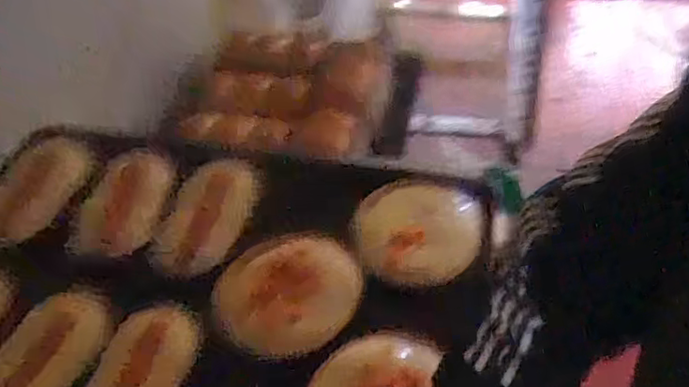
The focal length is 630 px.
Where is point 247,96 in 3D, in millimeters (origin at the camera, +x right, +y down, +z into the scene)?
(-156, -166, 1158)

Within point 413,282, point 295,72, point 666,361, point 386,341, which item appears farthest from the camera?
point 295,72

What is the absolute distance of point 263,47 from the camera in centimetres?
113.9

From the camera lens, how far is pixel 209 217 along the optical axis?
770 millimetres

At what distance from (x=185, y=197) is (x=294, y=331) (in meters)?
0.22

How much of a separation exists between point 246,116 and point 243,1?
0.20 m

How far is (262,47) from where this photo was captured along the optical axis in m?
1.13

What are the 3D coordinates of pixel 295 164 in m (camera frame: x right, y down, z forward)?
(-0.051, -0.032, 0.759)

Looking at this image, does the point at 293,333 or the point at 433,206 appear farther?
the point at 433,206

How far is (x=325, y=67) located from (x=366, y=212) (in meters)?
0.54

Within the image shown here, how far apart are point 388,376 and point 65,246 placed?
15.63 inches

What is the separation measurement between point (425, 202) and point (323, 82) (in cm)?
49.8

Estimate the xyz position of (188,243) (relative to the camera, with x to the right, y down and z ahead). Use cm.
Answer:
(-16.9, 5.9, 77.2)

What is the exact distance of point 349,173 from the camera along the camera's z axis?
2.522 ft

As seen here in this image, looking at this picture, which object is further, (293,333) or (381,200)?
(381,200)

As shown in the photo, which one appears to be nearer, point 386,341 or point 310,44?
point 386,341

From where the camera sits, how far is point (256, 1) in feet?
3.89

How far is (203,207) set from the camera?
0.78 m

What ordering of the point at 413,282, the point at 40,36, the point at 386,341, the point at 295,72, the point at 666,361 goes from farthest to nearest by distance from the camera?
the point at 295,72 > the point at 40,36 > the point at 413,282 > the point at 386,341 > the point at 666,361

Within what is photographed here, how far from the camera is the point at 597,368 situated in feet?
1.33

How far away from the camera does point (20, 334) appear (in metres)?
0.72

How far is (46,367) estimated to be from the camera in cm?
71.3

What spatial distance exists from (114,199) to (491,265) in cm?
43.5
